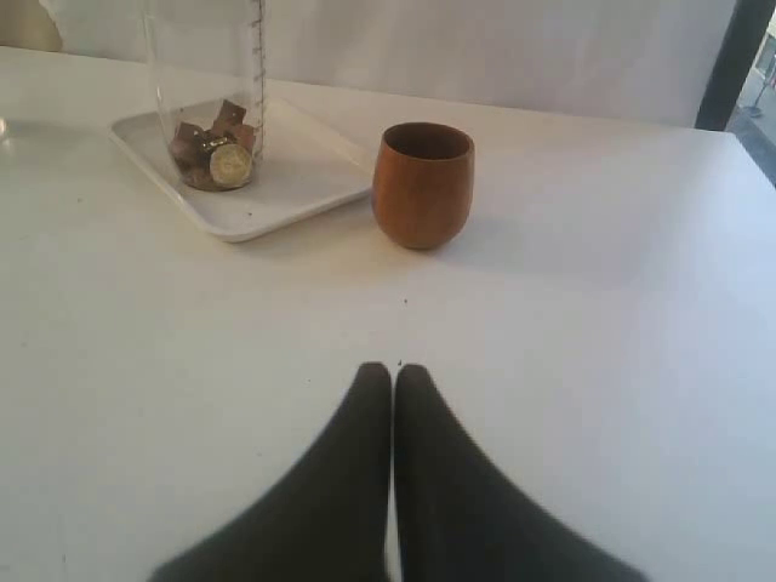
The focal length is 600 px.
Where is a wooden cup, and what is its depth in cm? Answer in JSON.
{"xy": [424, 172], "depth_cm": 39.6}
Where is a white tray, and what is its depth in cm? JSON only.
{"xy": [313, 170], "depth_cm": 53.9}
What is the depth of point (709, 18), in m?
0.638
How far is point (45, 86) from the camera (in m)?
0.661
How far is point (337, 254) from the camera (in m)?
0.435
